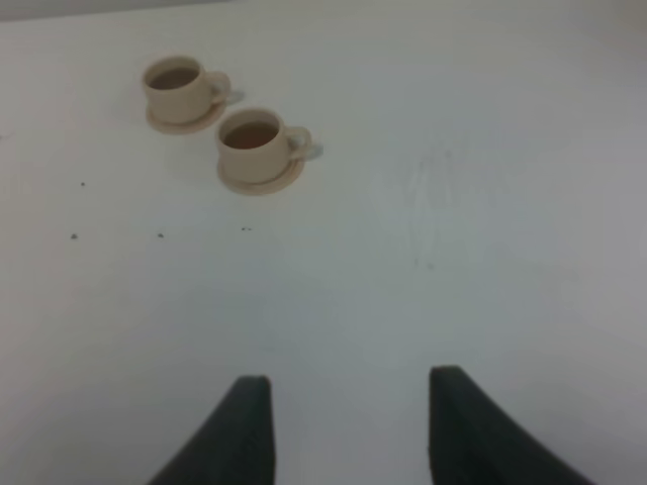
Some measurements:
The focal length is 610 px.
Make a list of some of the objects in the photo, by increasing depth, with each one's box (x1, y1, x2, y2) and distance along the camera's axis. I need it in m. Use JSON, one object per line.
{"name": "beige cup", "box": [216, 108, 312, 184], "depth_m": 0.491}
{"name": "beige saucer", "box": [217, 159, 304, 195], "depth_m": 0.521}
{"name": "beige cup", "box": [143, 57, 230, 124], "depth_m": 0.537}
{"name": "beige saucer", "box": [147, 102, 225, 134], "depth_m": 0.584}

